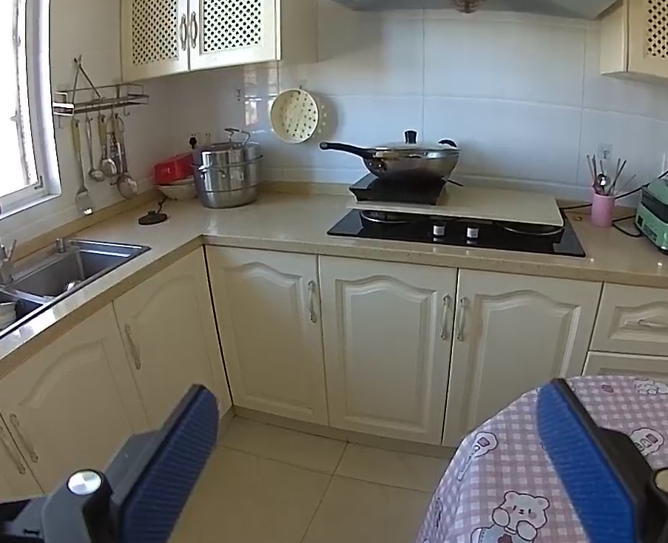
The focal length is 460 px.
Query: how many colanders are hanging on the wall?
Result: Just one
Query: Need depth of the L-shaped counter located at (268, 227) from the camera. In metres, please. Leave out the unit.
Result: 1.48
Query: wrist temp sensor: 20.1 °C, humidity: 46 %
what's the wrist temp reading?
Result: The wrist temp reads 20.1 °C.
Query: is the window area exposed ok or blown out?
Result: Blown out, very bright
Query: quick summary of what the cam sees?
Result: A kitchen with cream cabinets, a corner counter with a sink and a covered pan by the stove, and two blue gripper fingers in the foreground.
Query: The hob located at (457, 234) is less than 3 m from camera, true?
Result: Yep.
